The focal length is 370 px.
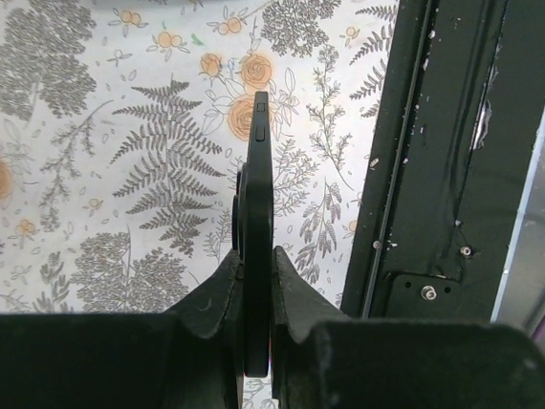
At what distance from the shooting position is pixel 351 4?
32.5 centimetres

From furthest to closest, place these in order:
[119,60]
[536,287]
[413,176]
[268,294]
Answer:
[536,287] > [413,176] > [119,60] > [268,294]

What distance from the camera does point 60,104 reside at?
1.035 feet

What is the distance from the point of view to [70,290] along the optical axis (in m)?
0.338

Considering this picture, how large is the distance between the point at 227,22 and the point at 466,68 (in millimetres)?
218

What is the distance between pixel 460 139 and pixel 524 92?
2.79 inches

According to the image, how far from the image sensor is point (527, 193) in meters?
0.359

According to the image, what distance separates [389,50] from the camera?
0.333 metres

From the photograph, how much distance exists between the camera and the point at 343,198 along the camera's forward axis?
0.348 metres

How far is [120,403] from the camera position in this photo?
0.030m

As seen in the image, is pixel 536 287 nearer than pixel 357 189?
No

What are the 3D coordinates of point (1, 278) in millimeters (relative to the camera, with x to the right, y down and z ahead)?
(-249, 68, 332)

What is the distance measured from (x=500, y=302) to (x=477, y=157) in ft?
0.487

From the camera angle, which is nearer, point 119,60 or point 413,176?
point 119,60

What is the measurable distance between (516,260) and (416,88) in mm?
196

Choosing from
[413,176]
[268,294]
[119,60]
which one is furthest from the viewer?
[413,176]

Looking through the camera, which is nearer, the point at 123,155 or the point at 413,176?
the point at 123,155

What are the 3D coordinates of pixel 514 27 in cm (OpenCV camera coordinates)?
(21.6, -15.8, 33.6)

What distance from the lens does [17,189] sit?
0.322 m

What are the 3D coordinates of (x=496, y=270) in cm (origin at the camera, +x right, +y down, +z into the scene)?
(21.9, 6.5, 36.6)

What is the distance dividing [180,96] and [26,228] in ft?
0.602

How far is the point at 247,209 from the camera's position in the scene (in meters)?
0.098

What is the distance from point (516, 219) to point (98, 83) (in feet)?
1.331
